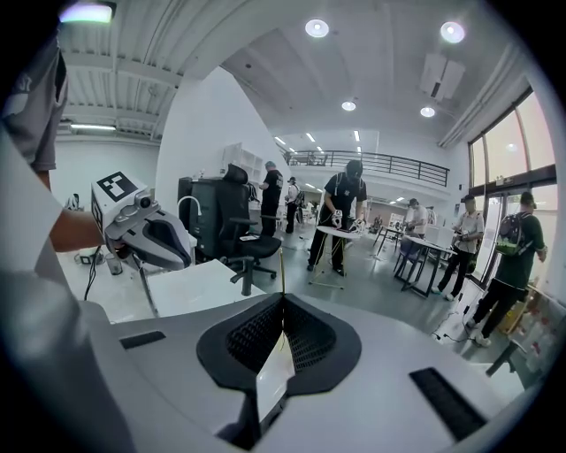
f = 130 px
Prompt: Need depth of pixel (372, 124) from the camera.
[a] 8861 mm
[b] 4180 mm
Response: [b]

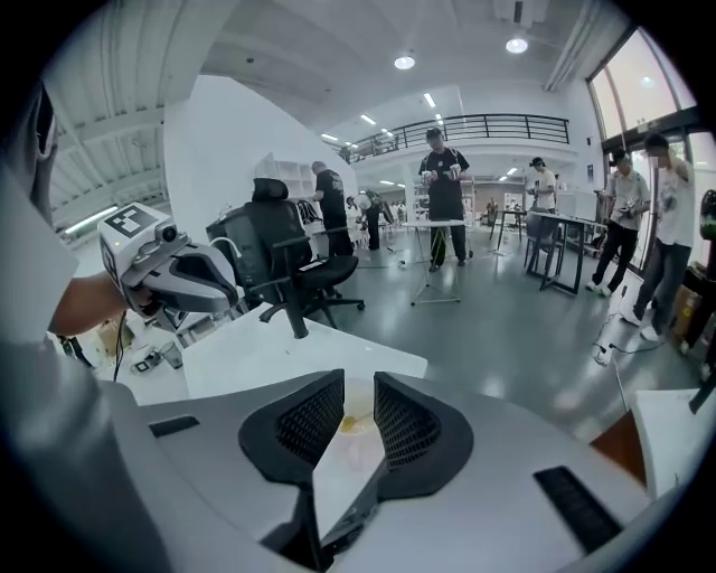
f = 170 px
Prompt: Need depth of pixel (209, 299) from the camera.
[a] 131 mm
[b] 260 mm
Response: [a]

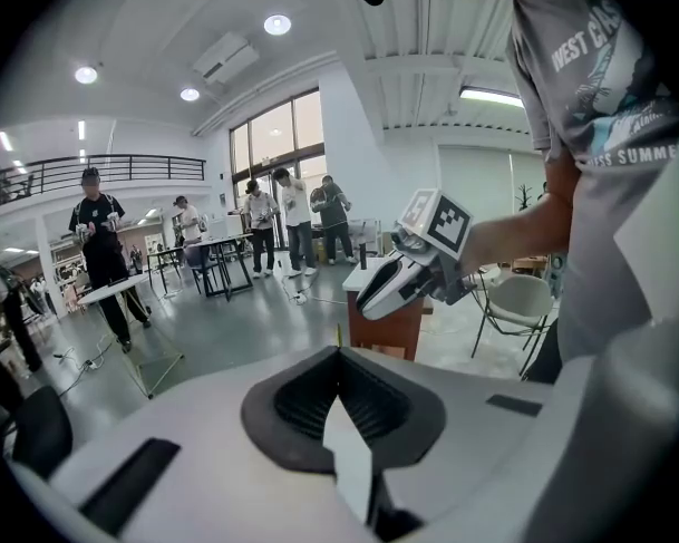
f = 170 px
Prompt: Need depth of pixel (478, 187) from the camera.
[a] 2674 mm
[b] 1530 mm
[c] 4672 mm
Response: [a]

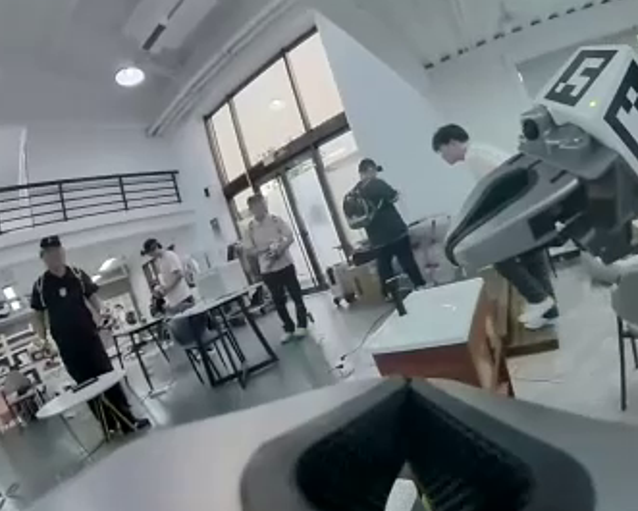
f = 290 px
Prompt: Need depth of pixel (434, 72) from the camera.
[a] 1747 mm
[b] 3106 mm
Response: [b]

